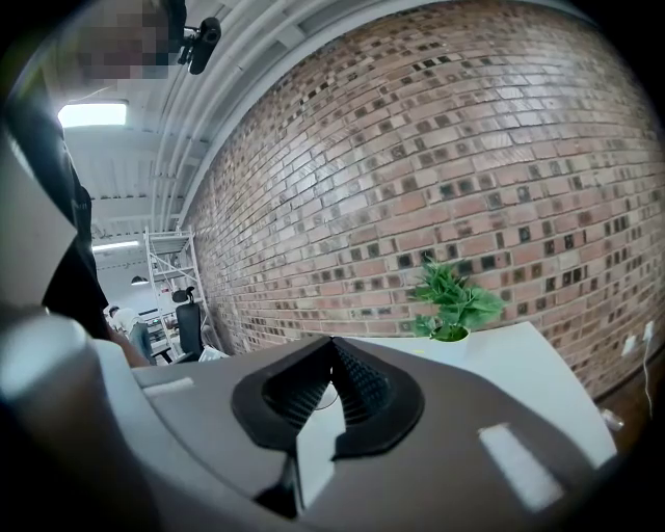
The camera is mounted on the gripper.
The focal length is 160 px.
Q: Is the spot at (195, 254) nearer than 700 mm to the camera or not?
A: No.
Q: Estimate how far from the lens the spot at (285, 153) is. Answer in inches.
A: 26.9 in.
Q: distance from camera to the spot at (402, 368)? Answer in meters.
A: 0.067 m.
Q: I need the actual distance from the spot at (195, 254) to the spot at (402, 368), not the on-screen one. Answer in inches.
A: 96.2 in.
